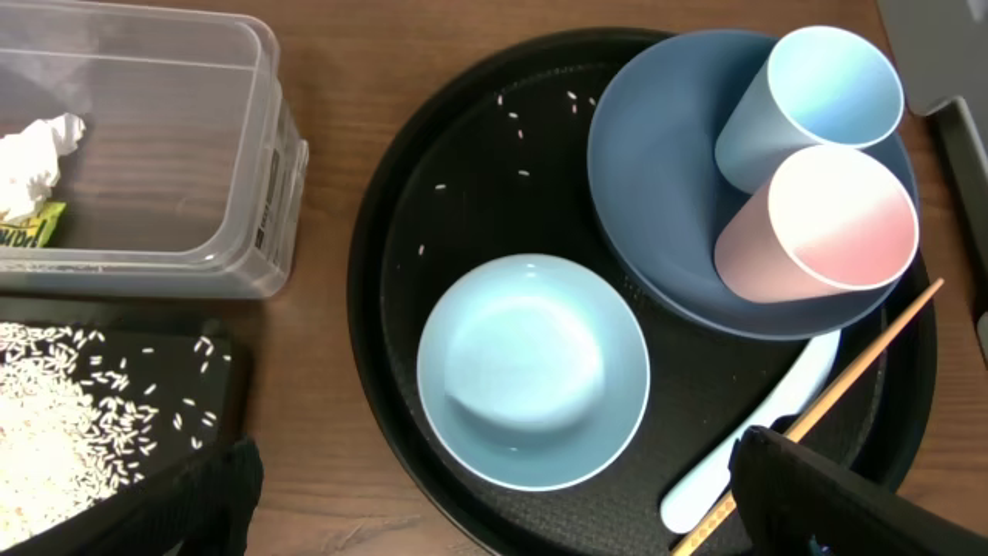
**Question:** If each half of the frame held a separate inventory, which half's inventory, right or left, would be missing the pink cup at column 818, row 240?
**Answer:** left

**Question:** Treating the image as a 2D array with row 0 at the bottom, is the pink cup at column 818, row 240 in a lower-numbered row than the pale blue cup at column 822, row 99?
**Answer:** yes

